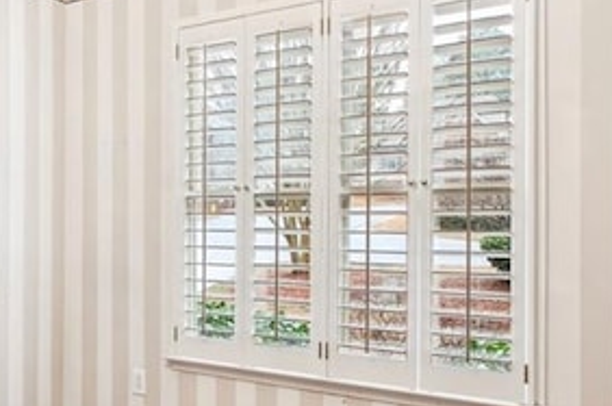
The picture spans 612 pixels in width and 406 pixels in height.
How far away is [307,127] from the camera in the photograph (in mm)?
2907

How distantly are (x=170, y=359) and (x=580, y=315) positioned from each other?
1774mm

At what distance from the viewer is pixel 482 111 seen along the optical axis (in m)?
2.66

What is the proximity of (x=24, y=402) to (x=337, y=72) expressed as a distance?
2.29 m

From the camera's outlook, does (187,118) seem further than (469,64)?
Yes

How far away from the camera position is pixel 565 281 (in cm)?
259

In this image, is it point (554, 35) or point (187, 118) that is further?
point (187, 118)

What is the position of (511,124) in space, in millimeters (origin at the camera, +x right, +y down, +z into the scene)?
(727, -285, 2632)

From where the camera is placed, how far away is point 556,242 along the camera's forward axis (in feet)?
8.53

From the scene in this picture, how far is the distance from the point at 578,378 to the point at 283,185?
1335 millimetres

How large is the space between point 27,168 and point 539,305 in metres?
2.46

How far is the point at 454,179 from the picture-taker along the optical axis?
2.67m

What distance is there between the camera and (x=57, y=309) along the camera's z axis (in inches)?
133

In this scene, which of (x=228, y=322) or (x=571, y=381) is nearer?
(x=571, y=381)

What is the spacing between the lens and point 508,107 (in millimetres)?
2635

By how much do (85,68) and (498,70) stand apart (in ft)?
6.76

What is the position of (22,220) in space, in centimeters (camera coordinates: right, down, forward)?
(-150, 9, 319)

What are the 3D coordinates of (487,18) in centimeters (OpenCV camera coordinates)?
(65, -69, 268)

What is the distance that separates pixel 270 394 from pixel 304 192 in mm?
945

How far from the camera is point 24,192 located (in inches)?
126

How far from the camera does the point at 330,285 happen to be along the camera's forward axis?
2851mm
